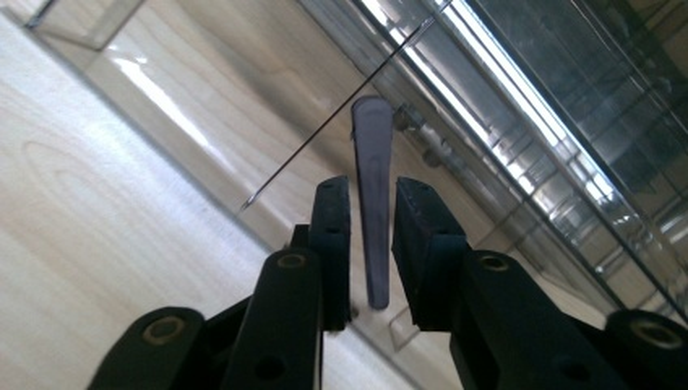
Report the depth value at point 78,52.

The camera is 18.2 centimeters from point 78,52.

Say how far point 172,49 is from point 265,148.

approx 7.0 centimeters

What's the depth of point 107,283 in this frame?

About 20.1 centimeters.

